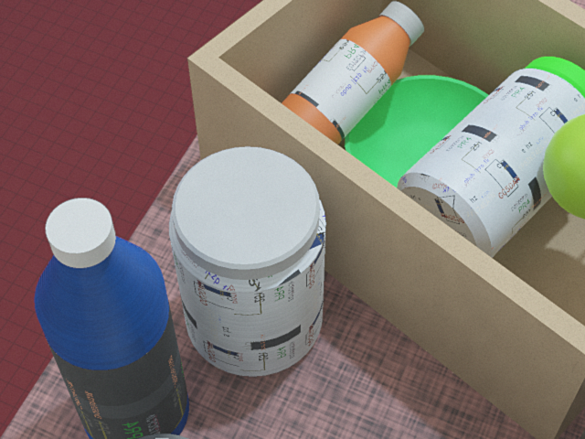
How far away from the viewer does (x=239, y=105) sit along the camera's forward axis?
66.4 cm

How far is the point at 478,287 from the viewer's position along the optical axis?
596 millimetres

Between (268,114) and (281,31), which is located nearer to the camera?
(268,114)

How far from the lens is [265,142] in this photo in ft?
2.199

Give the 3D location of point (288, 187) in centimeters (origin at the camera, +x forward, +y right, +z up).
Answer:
(60.5, -0.2, 1.7)

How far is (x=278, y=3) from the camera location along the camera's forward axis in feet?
2.292

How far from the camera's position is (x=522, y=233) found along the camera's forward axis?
74.0cm

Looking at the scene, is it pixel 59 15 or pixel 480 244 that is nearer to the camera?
pixel 480 244

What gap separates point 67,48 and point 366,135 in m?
1.251

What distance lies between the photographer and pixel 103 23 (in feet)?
6.385

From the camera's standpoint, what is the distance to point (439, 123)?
784 mm

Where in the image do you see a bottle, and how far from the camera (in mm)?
[110,327], 531 mm

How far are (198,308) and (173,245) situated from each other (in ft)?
0.146

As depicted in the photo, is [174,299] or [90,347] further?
[174,299]

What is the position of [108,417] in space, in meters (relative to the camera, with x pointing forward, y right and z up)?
(0.604, -0.102, -0.109)

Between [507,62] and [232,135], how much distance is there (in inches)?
8.06

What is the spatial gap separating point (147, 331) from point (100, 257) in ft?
0.192

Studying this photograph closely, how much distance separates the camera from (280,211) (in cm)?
59.6
